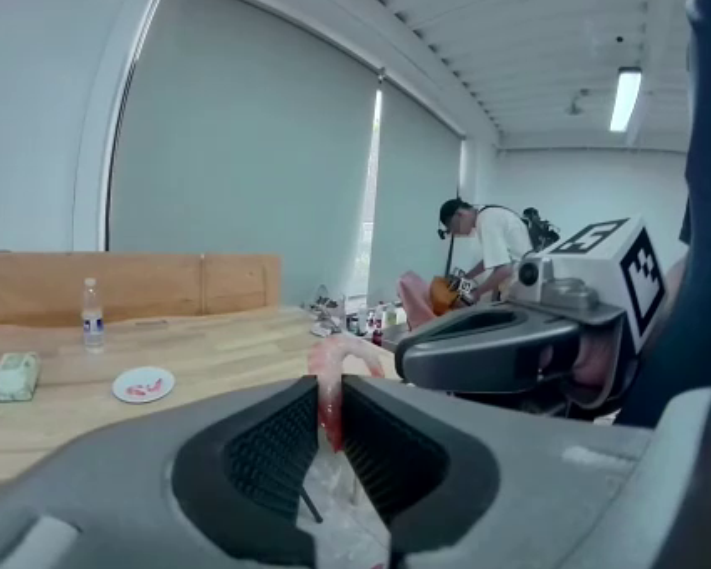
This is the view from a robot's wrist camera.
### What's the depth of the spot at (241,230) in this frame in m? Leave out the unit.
1.38

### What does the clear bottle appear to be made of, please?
It appears to be made of transparent plastic.

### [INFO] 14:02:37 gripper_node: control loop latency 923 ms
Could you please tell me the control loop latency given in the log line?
923 ms

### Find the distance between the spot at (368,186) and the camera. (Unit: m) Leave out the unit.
2.05

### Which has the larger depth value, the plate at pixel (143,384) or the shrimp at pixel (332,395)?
plate

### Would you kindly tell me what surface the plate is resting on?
It is resting on a light wooden tabletop.

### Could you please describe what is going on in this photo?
A gripper in the foreground is holding a soft, pinkish item between its dark ribbed jaws, with a second grey gripper bearing a black-and-white marker nearby. Behind them are a plate with pink pieces on it, a clear bottle and a small packet. Further back, a person in a white top and dark cap is leaning over and working with something orange-brown.

